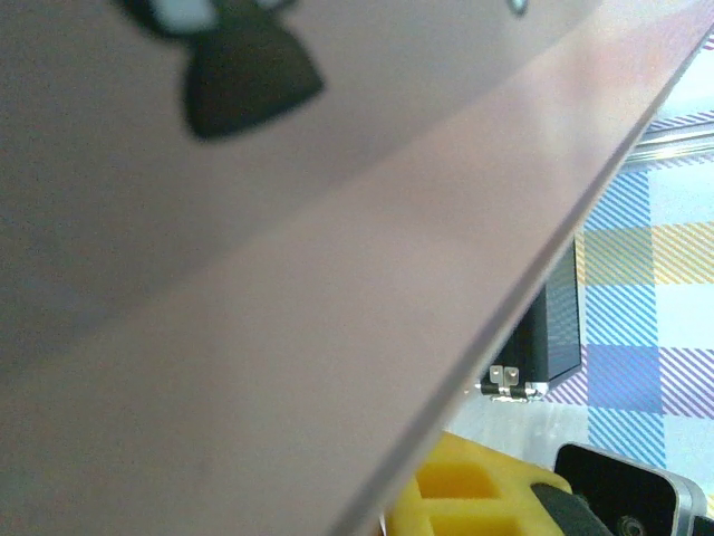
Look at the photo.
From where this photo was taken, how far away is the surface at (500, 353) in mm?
344 millimetres
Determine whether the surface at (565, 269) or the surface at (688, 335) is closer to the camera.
the surface at (565, 269)
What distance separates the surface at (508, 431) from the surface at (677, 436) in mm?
236 millimetres
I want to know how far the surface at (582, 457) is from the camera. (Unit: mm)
165 millimetres
